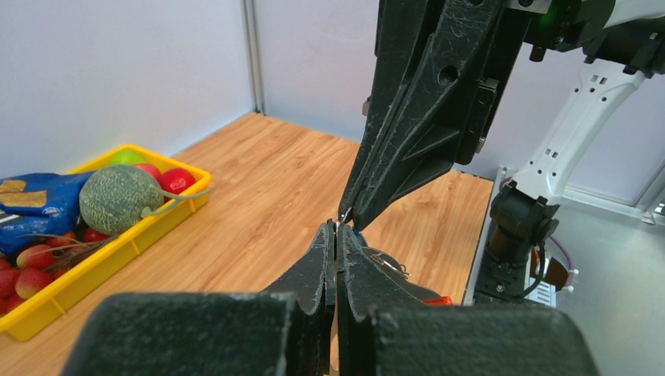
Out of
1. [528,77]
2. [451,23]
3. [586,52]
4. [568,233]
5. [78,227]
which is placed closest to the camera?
[451,23]

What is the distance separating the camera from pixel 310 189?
737 millimetres

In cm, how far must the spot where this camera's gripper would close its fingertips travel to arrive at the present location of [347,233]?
2.2

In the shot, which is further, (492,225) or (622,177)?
(622,177)

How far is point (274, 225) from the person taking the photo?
642mm

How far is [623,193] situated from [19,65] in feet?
3.825

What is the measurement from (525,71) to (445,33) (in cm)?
68.1

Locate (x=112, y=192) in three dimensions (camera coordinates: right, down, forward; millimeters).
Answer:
(-348, 2, 517)

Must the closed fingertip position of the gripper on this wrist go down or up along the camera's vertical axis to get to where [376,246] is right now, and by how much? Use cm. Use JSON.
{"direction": "down", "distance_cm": 8.2}

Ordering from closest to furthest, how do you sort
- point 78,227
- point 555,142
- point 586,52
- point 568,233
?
point 586,52, point 555,142, point 78,227, point 568,233

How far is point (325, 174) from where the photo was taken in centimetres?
78.3

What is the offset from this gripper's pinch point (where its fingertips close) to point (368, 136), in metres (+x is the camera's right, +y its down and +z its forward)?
(0.016, -0.043, 0.012)

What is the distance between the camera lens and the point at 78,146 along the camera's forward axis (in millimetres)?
648

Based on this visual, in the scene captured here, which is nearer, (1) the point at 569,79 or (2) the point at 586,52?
(2) the point at 586,52

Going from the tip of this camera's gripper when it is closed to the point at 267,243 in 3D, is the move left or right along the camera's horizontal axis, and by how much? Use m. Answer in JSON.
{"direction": "left", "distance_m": 0.127}

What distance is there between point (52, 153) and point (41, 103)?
9.0 cm

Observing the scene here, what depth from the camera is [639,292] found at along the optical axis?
54.9 cm

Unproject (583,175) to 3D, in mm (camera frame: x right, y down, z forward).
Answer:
(548, -34, 750)

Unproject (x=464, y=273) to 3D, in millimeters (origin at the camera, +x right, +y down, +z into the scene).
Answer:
(212, 139, 570)

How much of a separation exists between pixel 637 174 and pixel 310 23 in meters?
0.816

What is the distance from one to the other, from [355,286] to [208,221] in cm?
61.8

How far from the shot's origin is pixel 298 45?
0.919 metres

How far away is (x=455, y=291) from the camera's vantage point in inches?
21.31

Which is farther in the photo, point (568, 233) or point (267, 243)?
point (568, 233)

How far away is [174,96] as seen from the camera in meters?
0.805

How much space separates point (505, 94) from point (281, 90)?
2.019ft

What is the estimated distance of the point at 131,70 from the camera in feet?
2.279
